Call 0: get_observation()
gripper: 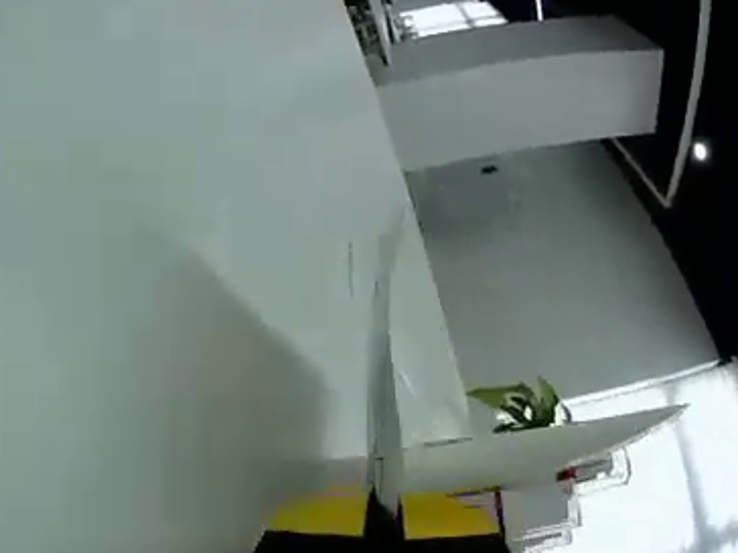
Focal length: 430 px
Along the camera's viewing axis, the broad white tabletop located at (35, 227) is 7.7 cm out.
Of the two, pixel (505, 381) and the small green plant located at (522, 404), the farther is pixel (505, 381).
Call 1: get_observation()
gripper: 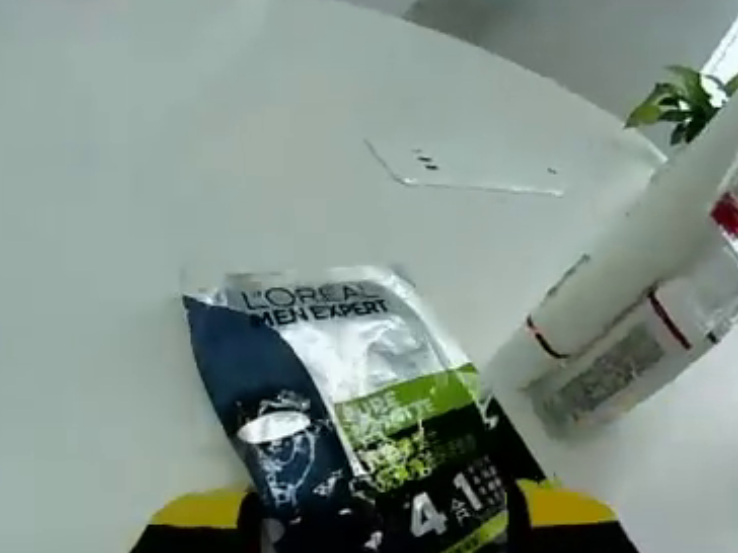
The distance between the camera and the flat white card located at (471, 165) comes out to 35.4 cm.
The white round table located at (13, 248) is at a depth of 13.5 cm.
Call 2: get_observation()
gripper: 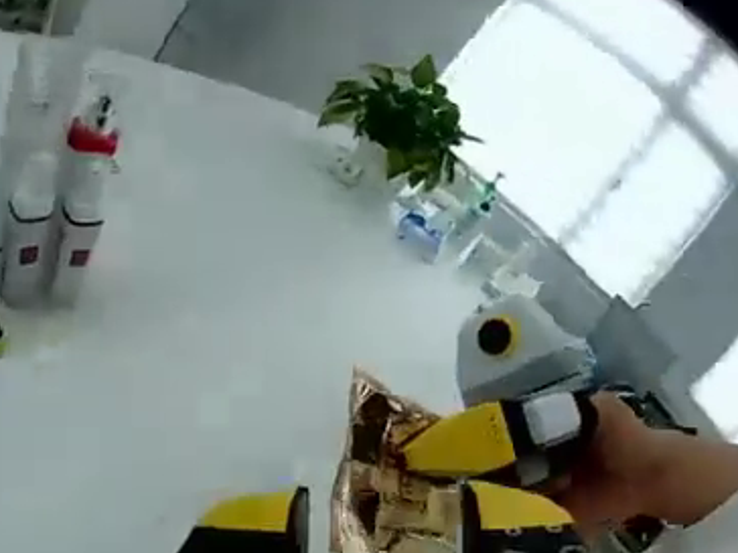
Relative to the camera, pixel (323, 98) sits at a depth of 255.9 cm.
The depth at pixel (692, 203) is 189.3 cm.
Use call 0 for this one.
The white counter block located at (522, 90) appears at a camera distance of 230.8 cm.
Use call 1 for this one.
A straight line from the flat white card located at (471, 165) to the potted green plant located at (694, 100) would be 79.1 cm long.
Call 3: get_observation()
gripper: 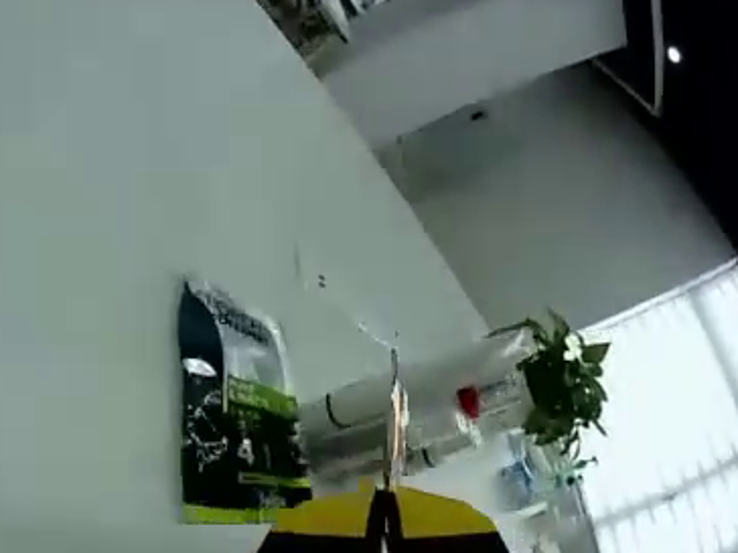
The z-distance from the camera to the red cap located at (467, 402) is 30.9 cm.
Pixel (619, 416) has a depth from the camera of 208.5 cm.
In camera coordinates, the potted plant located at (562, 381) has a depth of 98.4 cm.
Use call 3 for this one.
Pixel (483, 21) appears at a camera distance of 217.5 cm.
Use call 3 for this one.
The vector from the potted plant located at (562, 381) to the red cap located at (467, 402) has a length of 81.0 cm.
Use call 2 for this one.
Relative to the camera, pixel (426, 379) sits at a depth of 53.5 cm.
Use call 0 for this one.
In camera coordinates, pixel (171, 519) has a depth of 9.6 cm.
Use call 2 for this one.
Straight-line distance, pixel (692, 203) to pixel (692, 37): 105.1 cm.
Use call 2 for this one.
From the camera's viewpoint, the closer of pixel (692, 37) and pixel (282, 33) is pixel (692, 37).
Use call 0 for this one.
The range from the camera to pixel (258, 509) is 14.0 cm.
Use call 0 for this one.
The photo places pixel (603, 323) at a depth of 249.6 cm.
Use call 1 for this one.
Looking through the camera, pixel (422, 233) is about 25.0 cm away.
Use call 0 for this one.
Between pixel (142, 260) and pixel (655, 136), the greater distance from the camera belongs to pixel (655, 136).
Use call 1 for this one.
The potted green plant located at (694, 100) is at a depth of 69.9 cm.
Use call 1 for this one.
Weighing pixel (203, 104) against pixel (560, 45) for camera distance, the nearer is pixel (203, 104).
